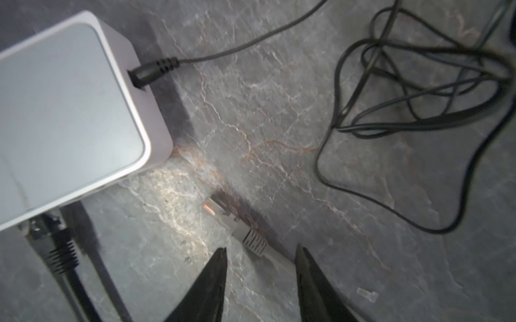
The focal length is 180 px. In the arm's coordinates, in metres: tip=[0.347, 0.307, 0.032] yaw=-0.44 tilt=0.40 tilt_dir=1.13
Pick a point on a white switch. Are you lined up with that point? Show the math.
White switch: at (69, 112)
Where the gripper would land: (258, 242)
Gap right in the picture ≈ -0.088 m
Gap up in the picture ≈ 0.069 m
Picture right, in the arm's axes = (cos(yaw), sin(yaw)) = (cos(-0.44), sin(-0.44)) = (0.905, -0.426)
Picture up, in the arm's axes = (-sin(yaw), cos(yaw)) = (0.426, 0.905)
Move = gap right * picture right + gap up * picture up = -0.088 * (0.905, -0.426) + 0.069 * (0.426, 0.905) = (-0.050, 0.100) m
New position = tip + move = (0.347, 0.307) + (-0.050, 0.100) = (0.297, 0.407) m
Length of the move = sqrt((-0.050)^2 + 0.100^2) = 0.112 m
Lined up (within 0.02 m)? 0.112 >= 0.02, so no
